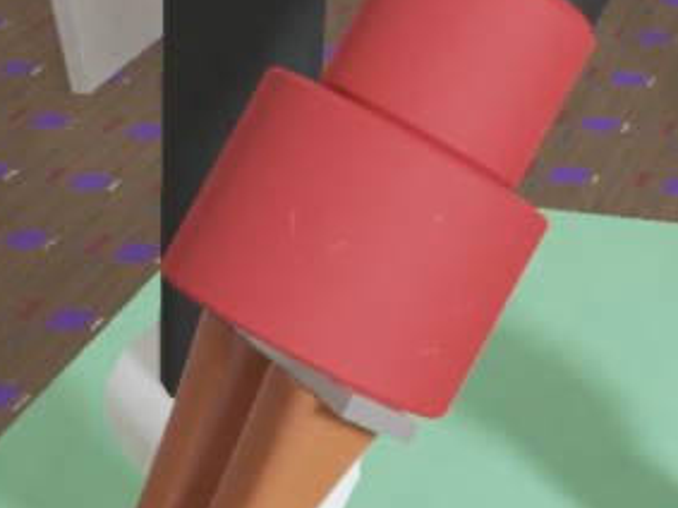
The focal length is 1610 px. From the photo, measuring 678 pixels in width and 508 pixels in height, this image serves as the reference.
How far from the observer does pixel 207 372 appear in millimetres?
432

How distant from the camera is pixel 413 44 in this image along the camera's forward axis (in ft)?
1.29

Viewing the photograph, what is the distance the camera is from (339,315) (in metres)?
0.38

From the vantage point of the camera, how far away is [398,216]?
0.38 meters

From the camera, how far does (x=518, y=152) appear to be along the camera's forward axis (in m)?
0.41
